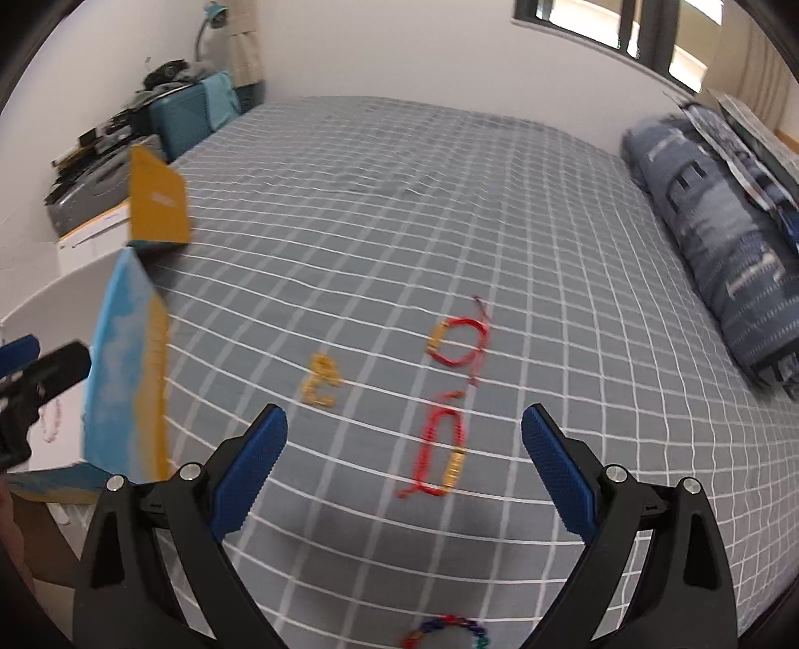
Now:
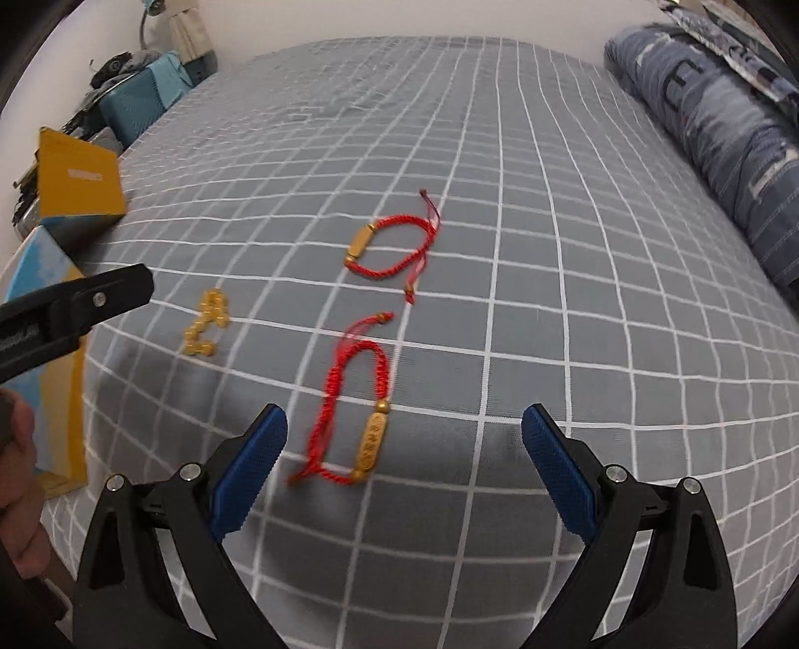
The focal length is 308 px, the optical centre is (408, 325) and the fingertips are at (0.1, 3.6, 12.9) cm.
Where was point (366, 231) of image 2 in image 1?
[441, 328]
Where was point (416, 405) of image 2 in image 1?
[480, 450]
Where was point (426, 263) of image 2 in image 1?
[483, 357]
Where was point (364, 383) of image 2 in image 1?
[448, 435]
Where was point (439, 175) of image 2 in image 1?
[487, 280]
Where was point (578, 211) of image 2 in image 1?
[583, 318]
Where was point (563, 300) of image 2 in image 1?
[565, 388]
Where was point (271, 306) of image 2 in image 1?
[377, 377]
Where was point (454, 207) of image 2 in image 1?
[499, 312]
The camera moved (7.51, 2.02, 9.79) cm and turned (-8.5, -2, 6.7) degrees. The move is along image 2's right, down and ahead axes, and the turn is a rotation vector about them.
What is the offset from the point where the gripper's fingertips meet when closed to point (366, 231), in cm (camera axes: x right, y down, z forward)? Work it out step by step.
In image 1: (441, 328)
Lens distortion: small
Without the rotation = (441, 328) rotated by (8.5, 2, -6.7) degrees = (450, 277)
Disparity in x = 450 - 366 = 84 px
Pixels from centre = 450 - 408 = 42 px
Depth = (focal length × move right - pixels from centre × move ahead) / disparity = (308 × 7.51 - 42 × 9.79) / 84 = (2313.08 - 411.18) / 84 = 1901.9 / 84 = 22.6 cm
Right of the camera ≈ -3.2 cm
Down from the camera ≈ -7.1 cm
From the fingertips = (right, down, depth) - fingertips = (-3.2, -7.1, 22.6) - (0.1, 3.6, 12.9) = (-3.3, -10.7, 9.7) cm
Would the fingertips close on that exact spot? no
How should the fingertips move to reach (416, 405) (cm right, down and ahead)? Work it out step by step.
In image 1: (480, 450)
Lens distortion: too large to triangulate
Estimated depth ≈ 15.6 cm
Right of the camera = (x - centre x) × depth / focal length = (416 - 408) × 15.6 / 308 = 0.4 cm
Down from the camera = (y - centre y) × depth / focal length = (405 - 325) × 15.6 / 308 = 4.1 cm
From the fingertips = (right, down, depth) - fingertips = (0.4, 4.1, 15.6) - (0.1, 3.6, 12.9) = (0.3, 0.5, 2.7) cm
Would the fingertips close on that exact spot? no
